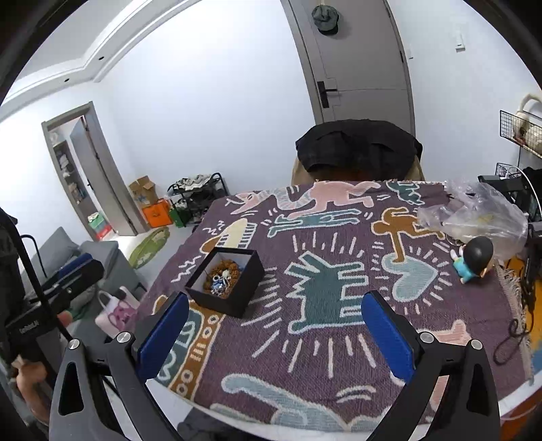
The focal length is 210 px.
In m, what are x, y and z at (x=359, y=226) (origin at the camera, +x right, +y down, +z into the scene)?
(0.197, -0.017, 0.453)

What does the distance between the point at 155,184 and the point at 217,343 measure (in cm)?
255.7

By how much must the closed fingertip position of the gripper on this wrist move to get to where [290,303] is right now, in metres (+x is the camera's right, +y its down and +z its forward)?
(0.026, 0.082, 0.212)

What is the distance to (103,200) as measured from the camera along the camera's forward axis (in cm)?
236.4

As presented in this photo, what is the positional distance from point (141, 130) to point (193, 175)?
900 millimetres

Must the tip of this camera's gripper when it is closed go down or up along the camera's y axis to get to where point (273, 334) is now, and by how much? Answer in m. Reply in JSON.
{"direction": "down", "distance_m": 0.121}

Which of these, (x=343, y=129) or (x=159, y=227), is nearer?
(x=343, y=129)

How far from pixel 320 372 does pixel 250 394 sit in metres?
0.102

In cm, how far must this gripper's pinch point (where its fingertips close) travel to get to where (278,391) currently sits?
19.8

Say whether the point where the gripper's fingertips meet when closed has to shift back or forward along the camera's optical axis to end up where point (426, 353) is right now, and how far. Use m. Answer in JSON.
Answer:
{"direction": "back", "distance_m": 0.078}

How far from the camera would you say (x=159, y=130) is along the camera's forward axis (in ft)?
5.979

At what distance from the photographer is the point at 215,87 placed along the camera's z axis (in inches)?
58.48

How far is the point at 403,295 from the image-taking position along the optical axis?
28.6 cm

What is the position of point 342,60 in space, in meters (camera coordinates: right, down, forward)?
(0.539, -1.367, 1.161)

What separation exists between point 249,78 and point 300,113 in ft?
1.766

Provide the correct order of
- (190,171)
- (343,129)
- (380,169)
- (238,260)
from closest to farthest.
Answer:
(238,260) → (380,169) → (343,129) → (190,171)

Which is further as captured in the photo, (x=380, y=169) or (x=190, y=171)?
(x=190, y=171)

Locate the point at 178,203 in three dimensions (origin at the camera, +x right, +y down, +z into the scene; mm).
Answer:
(-1083, -338, 2176)

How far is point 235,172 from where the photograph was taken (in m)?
2.013

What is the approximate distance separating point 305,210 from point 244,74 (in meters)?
1.569

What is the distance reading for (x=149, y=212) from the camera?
2.443 m

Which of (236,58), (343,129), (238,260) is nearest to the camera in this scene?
(238,260)

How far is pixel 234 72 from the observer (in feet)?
4.526

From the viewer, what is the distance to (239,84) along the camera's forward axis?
57.20 inches

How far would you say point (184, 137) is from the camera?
184.7cm

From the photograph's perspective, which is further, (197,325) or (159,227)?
(159,227)

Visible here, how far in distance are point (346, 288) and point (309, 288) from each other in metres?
0.064
